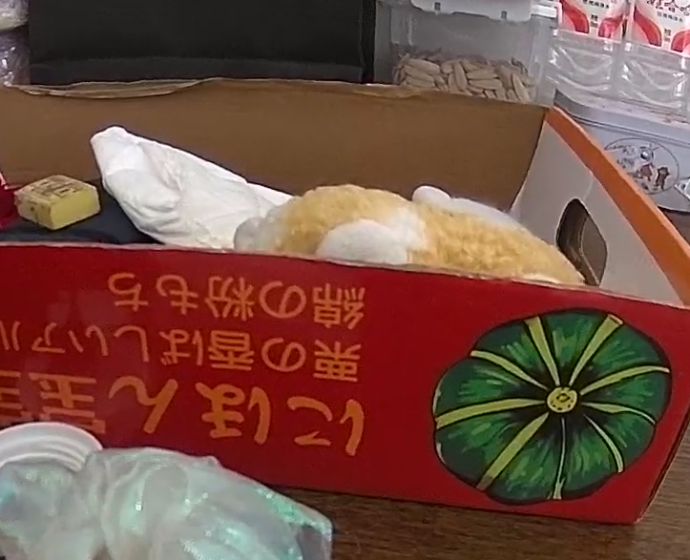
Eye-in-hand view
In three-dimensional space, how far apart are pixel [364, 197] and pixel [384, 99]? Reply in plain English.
18.1cm or so.
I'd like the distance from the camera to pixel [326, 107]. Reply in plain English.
It's roughly 36.2cm from the lens.
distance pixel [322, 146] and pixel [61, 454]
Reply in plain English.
It comes to 24.0cm.
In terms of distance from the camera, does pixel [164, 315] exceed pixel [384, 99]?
no
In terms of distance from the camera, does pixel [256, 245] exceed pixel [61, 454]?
yes
